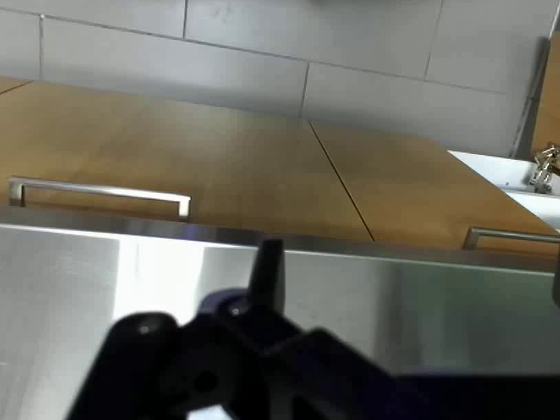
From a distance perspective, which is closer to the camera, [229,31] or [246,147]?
[246,147]

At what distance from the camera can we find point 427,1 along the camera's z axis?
1.225m

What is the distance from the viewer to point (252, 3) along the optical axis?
3.955 feet

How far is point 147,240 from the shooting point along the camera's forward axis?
0.460 metres

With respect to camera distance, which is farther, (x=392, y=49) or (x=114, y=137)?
(x=392, y=49)

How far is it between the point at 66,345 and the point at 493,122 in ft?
4.047

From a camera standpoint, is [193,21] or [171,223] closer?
[171,223]

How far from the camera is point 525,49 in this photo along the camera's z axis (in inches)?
50.76

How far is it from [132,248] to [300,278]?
155 millimetres

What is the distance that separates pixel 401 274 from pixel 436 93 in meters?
0.960

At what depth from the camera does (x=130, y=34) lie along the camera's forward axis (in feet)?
3.993

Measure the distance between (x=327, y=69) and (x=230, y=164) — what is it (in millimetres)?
613

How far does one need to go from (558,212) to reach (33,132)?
3.264ft

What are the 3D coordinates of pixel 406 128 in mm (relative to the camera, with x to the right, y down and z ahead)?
(347, -223, 1349)

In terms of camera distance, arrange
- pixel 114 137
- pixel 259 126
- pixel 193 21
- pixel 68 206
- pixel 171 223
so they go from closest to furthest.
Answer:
pixel 171 223, pixel 68 206, pixel 114 137, pixel 259 126, pixel 193 21

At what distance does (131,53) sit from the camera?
48.58 inches

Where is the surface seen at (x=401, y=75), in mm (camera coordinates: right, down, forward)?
(320, -353, 1293)

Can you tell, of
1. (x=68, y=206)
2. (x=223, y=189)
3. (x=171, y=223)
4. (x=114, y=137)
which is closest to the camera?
(x=171, y=223)

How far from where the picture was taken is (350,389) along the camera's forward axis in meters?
0.083

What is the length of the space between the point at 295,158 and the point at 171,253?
1.386 ft

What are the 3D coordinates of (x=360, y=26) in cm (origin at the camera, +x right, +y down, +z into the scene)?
(20.2, -46.0, 124.0)

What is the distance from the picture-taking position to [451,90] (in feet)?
4.325

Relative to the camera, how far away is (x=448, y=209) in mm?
706
